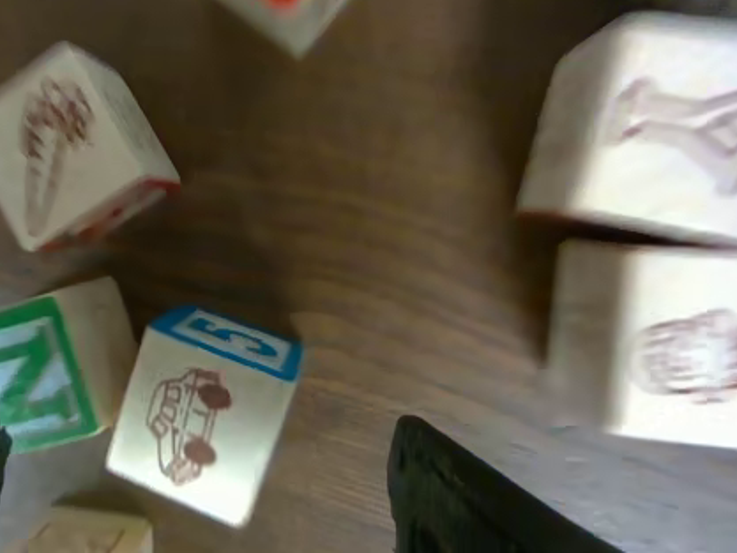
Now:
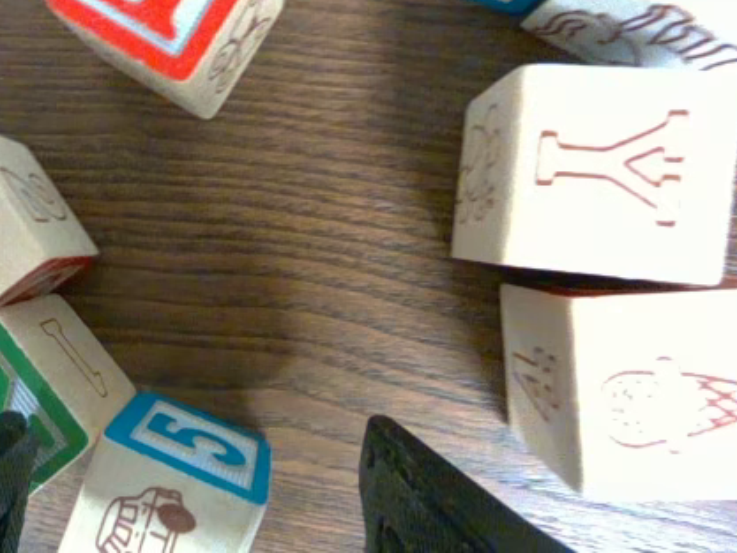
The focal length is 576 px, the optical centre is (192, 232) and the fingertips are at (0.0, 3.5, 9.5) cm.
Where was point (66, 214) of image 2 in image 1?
[153, 140]
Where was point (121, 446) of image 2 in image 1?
[165, 336]
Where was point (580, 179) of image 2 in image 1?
[661, 136]
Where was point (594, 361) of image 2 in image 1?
[643, 310]
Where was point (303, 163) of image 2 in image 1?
[384, 107]
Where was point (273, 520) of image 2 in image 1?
[310, 430]
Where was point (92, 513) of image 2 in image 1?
[142, 395]
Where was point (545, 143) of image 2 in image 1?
[631, 98]
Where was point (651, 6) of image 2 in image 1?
out of view
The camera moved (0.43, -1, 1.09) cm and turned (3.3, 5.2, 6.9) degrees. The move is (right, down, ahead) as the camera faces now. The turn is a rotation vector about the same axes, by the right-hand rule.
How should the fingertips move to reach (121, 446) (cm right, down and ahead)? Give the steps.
In image 1: (165, 336)
Lens distortion: small
Corrected for the turn = (165, 336) rotated by (-3.3, -5.2, -6.9) degrees = (127, 377)
Parallax in y = 377 − 446 = -69 px
Pixels from centre = 377 − 232 = 145 px
Depth = (focal length × move down − pixels from centre × move ahead) / parallax = (576 × (-1) − 145 × 1.09) / (-69) = (-576 − 158.05) / (-69) = -734.05 / (-69) = 10.6 cm
Right of the camera = (x − centre x) × depth / focal length = (121 − 192) × 10.6 / 576 = -1.3 cm
Down from the camera = (y − centre y) × depth / focal length = (446 − 232) × 10.6 / 576 = 3.9 cm
Offset = (right, down, depth) − fingertips = (-1.3, 3.9, 10.6) − (0.0, 3.5, 9.5) = (-1.3, 0.4, 1.1) cm
Is that point where the fingertips would close? maybe
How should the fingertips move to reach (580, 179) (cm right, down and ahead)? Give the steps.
In image 1: (661, 136)
Lens distortion: small
Corrected for the turn = (661, 136) rotated by (-3.3, -5.2, -6.9) degrees = (564, 126)
Parallax in y = 126 − 179 = -53 px
Pixels from centre = 126 − 232 = -106 px
Depth = (focal length × move down − pixels from centre × move ahead) / parallax = (576 × (-1) − (-106) × 1.09) / (-53) = (-576 − (-115.54)) / (-53) = -460.46 / (-53) = 8.7 cm
Right of the camera = (x − centre x) × depth / focal length = (580 − 192) × 8.7 / 576 = 5.9 cm
Down from the camera = (y − centre y) × depth / focal length = (179 − 232) × 8.7 / 576 = -0.8 cm
Offset = (right, down, depth) − fingertips = (5.9, -0.8, 8.7) − (0.0, 3.5, 9.5) = (5.9, -4.3, -0.8) cm
Is that point where the fingertips would close? no
